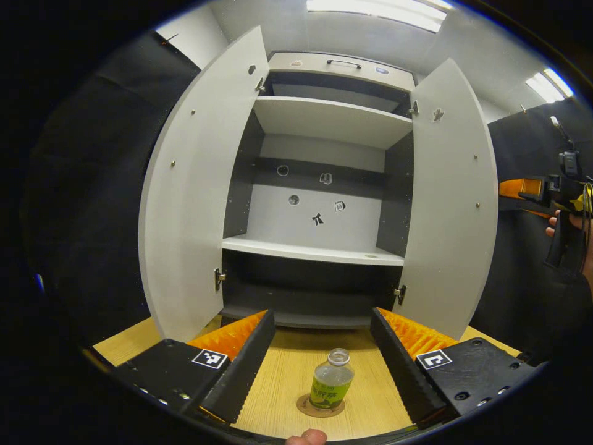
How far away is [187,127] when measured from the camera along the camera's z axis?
0.216 m

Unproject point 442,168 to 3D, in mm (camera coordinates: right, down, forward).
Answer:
(290, -130, 313)

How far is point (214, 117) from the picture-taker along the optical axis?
278 millimetres

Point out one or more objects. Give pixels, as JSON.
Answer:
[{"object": "table", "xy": [282, 384]}]

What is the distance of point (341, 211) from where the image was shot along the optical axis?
68.3cm

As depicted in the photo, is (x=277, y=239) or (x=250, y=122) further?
(x=277, y=239)

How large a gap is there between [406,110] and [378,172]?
287 mm

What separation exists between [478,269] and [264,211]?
2.072ft

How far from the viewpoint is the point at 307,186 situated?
2.226 ft

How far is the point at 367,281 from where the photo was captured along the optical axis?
0.662 meters

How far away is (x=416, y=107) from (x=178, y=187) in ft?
1.973

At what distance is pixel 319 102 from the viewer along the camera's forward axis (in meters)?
0.432

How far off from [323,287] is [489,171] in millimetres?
653

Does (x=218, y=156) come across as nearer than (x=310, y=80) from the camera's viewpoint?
Yes

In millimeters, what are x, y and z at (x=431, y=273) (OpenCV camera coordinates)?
(262, 116, 317)

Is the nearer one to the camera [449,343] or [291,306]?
[449,343]

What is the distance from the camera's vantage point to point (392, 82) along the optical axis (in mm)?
418

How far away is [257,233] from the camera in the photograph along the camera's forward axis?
2.273 ft
